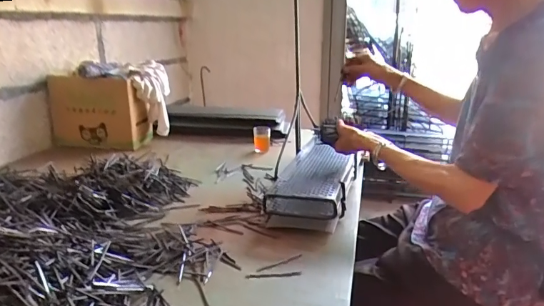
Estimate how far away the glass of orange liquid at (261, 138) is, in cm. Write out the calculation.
Endpoints: (261, 125), (261, 153)
Actual size ≈ 8.9 cm
Size in the image = 153 − 125 = 28 px
Focal length ≈ 420 px
Depth = focal length × actual size ÷ size in the image = 420 × 8.9 ÷ 28 = 133.5 cm
